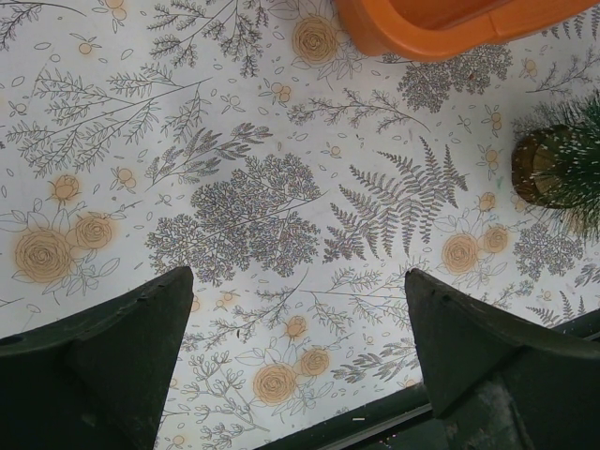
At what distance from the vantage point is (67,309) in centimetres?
29.2

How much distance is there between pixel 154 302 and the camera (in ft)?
0.363

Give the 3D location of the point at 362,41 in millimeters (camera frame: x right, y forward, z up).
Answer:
(49, 294, 151)

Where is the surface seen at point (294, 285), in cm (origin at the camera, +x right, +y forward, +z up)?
(-0.6, 32.7, -5.1)

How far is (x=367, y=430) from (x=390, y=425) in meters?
0.024

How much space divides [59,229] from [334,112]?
0.243m

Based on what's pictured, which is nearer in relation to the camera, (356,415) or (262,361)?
(262,361)

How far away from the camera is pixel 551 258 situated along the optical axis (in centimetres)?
37.8

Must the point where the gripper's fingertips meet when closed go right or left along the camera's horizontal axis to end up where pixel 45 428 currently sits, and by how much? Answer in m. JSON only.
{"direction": "left", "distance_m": 0.045}

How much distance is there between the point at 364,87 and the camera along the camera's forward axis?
1.049ft

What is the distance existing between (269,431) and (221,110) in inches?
11.45

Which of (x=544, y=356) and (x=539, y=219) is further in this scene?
(x=539, y=219)

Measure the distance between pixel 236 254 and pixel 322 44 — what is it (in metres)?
0.193

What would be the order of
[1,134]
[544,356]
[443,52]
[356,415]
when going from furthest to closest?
1. [356,415]
2. [1,134]
3. [443,52]
4. [544,356]

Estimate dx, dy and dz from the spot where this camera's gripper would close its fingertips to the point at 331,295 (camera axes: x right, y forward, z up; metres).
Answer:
(0.029, 0.185, -0.042)

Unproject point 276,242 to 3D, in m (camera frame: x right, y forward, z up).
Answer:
(-0.022, 0.319, -0.012)

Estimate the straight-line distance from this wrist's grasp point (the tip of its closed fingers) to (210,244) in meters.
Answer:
0.176

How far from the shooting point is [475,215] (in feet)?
1.163

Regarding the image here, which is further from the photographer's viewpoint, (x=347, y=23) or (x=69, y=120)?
(x=347, y=23)

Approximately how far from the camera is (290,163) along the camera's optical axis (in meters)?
0.314

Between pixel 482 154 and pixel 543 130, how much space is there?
0.062m

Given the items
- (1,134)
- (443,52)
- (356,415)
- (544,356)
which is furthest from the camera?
(356,415)

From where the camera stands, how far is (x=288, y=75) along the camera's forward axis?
0.306 metres

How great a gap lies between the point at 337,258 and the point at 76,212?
0.719 feet

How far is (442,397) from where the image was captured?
0.110 m

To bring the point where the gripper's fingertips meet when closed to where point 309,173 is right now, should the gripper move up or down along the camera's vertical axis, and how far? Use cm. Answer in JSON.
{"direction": "up", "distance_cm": 6.7}

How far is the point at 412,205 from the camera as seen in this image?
0.341 m
